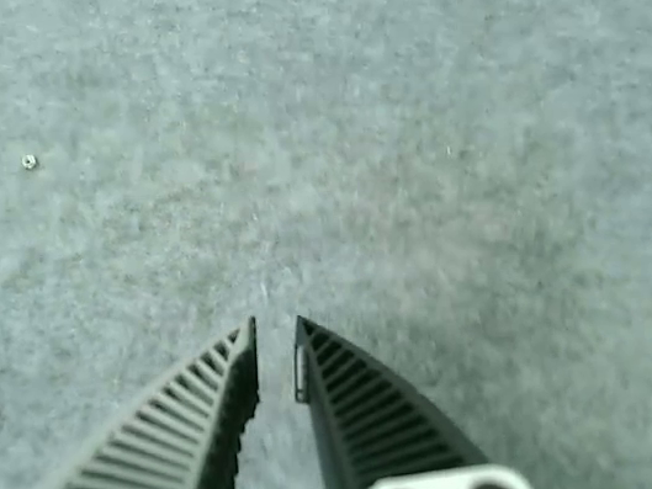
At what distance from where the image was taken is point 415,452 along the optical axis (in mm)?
88

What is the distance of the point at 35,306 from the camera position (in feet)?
0.600

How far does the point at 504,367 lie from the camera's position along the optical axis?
183 mm

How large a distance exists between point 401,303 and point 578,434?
66 millimetres

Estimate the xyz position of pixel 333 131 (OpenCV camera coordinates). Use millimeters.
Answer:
(3, -42, 205)

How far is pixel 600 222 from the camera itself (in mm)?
198

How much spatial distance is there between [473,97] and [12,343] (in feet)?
0.596

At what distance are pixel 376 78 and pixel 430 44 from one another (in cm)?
2.6

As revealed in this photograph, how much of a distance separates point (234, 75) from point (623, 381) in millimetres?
171

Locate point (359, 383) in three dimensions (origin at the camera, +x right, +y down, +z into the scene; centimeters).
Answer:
(0.6, 2.6, 10.6)

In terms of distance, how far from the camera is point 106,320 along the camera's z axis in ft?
0.597

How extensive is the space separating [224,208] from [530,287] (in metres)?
0.107

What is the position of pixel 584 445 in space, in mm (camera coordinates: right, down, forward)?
(79, 62, 177)

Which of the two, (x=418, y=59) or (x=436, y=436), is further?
(x=418, y=59)

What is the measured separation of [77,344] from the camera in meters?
0.179

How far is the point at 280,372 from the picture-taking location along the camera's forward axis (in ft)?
0.582

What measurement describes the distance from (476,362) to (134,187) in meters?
0.131

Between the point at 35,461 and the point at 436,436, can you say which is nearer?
the point at 436,436

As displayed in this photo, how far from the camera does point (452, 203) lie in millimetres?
198

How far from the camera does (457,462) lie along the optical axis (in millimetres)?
86

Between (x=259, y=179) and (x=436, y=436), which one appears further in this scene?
(x=259, y=179)
